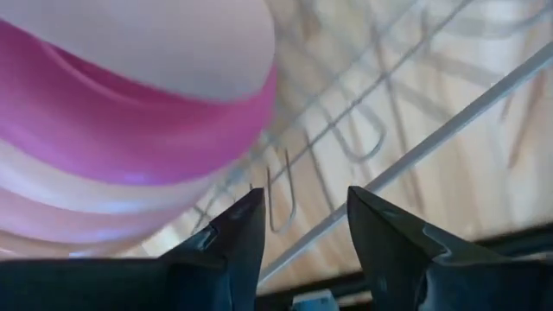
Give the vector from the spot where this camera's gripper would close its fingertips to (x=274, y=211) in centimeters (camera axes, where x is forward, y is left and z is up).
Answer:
(22.2, 1.3, -4.7)

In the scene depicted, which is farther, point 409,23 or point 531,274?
point 409,23

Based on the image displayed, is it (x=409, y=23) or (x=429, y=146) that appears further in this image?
(x=429, y=146)

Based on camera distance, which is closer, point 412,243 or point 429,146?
point 412,243

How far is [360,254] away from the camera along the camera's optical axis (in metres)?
0.094

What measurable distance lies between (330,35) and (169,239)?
1.002 feet

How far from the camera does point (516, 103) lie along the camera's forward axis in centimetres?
25.8

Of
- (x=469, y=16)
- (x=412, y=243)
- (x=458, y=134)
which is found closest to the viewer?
(x=412, y=243)

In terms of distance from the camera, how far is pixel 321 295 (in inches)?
14.26

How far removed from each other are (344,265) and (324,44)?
0.263m

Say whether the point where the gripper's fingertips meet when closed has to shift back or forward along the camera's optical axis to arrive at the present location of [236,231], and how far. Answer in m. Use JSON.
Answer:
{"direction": "back", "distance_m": 0.039}

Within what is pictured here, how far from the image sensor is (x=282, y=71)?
0.878 ft

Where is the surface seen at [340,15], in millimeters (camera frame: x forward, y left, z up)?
(244, -56, 121)

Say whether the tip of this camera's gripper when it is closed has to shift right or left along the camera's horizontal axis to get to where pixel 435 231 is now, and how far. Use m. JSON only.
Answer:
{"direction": "right", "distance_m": 0.029}

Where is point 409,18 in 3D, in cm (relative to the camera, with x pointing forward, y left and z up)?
(24.0, -11.4, 11.7)

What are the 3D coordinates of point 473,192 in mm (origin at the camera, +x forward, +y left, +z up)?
(297, -210, -40)

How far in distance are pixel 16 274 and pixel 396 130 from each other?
29.1 centimetres

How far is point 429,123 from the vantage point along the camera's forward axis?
0.896 feet

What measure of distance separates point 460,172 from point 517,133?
6.1 cm

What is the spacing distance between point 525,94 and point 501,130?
0.120 ft

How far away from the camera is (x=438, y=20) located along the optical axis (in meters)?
0.238

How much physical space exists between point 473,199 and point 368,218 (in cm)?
28.5

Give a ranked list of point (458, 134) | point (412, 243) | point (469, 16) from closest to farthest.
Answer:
point (412, 243)
point (469, 16)
point (458, 134)

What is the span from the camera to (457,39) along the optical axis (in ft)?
0.796

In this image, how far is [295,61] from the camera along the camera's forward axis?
0.263 m

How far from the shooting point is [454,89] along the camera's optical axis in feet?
0.849

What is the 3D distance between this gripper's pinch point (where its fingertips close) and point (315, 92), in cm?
18.3
